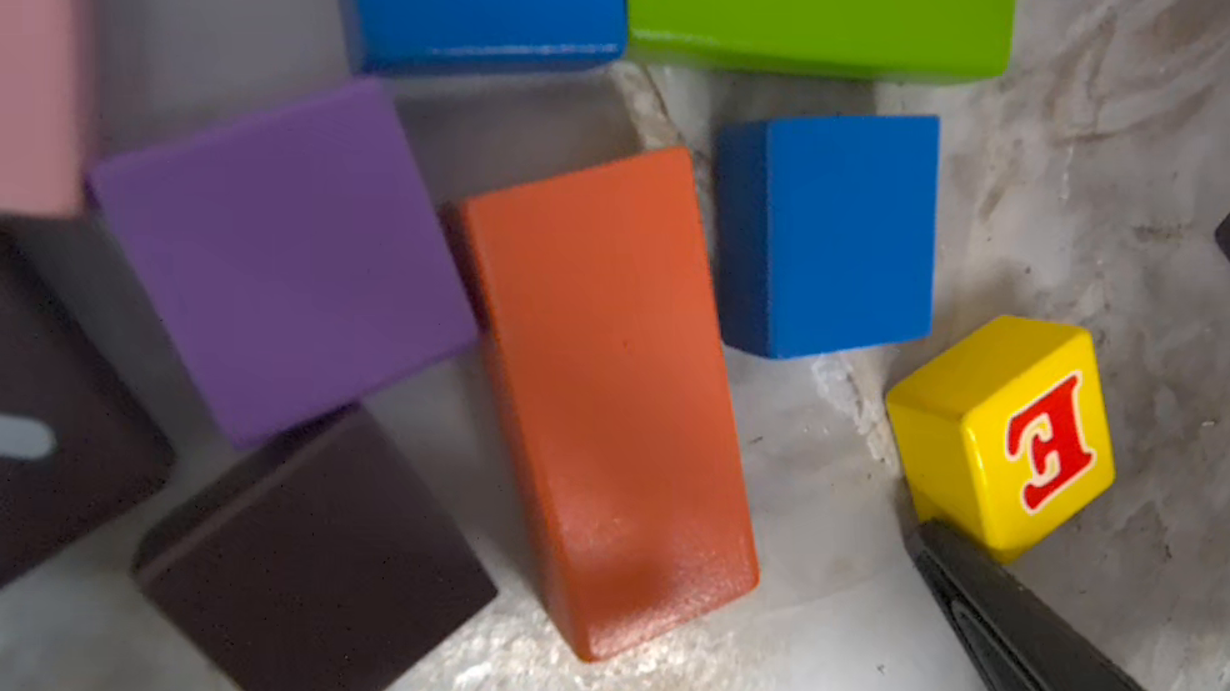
Prompt: If the gripper ignored the item closer to the image's top edge, which of the dark brown block located at (318, 571) or the plain yellow block located at (1001, 415) would it pick?
Response: the dark brown block

Prompt: If a scanner read the photo column by column starting from the left, which would it reach first: the dark brown block located at (318, 571) or the plain yellow block located at (1001, 415)?
Response: the dark brown block

Prompt: Is pulling the plain yellow block located at (1001, 415) to the left in the photo a way to move it away from the dark brown block located at (318, 571)?
Response: no

